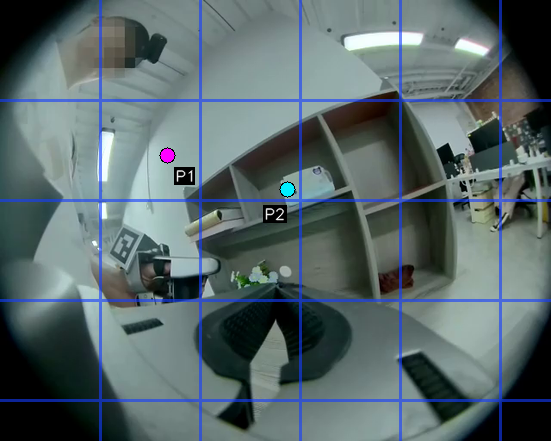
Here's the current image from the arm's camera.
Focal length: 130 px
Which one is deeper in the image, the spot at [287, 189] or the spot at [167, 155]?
spot at [167, 155]
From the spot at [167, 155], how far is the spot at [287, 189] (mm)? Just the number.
1216
